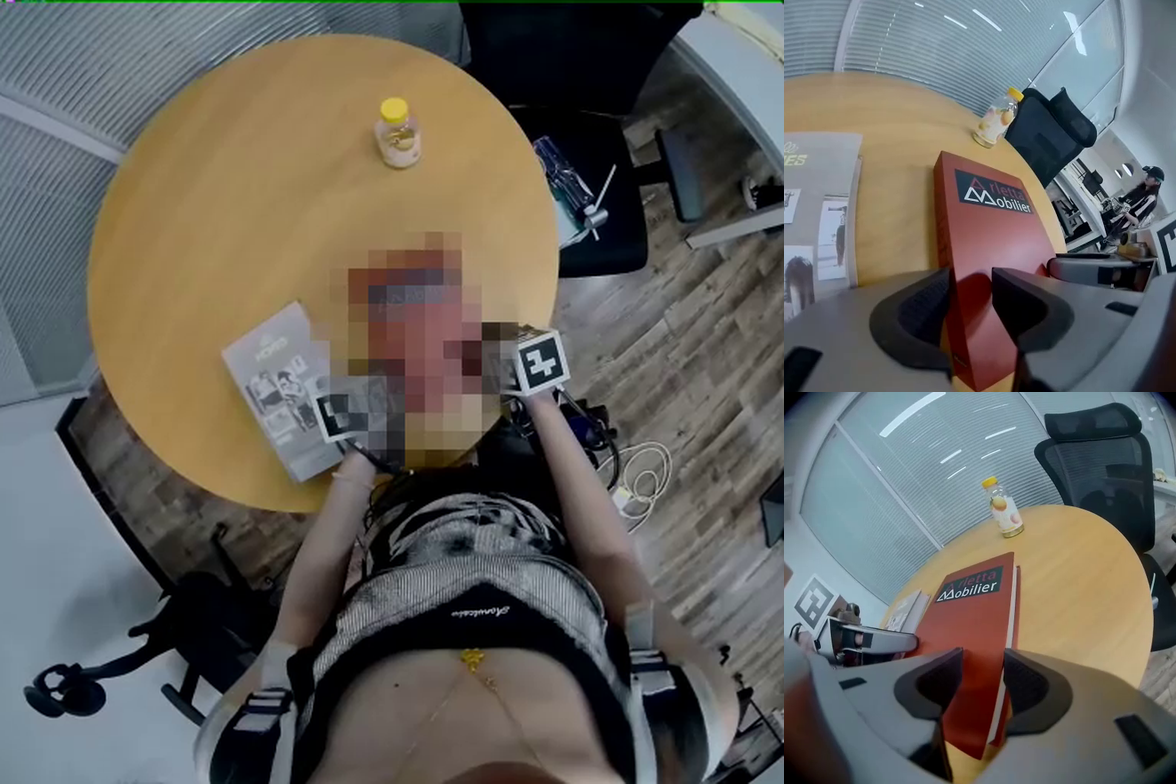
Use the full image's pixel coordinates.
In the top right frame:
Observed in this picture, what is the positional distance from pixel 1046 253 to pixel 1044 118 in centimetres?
68.9

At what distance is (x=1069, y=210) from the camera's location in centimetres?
235.7

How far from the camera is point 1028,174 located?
43.8cm

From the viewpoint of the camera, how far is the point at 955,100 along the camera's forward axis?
0.71m

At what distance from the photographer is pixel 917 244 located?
4.82 inches

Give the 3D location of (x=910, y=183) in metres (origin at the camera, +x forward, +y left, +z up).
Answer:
(0.163, 0.090, 0.017)

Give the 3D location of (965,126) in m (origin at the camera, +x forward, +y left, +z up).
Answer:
(0.401, 0.043, 0.220)

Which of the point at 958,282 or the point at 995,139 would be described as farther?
the point at 995,139

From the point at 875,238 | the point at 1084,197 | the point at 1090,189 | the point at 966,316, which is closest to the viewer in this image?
the point at 966,316

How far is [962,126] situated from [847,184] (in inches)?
14.70

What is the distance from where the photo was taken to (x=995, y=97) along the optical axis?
81.8 centimetres

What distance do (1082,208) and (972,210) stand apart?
1.05 m

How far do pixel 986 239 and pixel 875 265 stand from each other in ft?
0.34

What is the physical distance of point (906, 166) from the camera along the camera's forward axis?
0.17 metres

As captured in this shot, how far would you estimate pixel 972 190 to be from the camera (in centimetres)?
14.6

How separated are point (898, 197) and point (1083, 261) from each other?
0.22 metres

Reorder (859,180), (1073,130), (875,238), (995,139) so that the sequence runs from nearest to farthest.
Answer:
1. (875,238)
2. (859,180)
3. (995,139)
4. (1073,130)

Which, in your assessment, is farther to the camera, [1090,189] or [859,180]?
[1090,189]

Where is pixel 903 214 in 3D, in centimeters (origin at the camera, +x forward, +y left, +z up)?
(13.3, 8.3, -2.0)

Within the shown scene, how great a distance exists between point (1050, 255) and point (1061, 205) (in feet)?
9.17

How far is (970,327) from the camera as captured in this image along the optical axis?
7.8cm

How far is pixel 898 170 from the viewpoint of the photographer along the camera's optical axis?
165 mm

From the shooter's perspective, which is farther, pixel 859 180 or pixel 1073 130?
pixel 1073 130
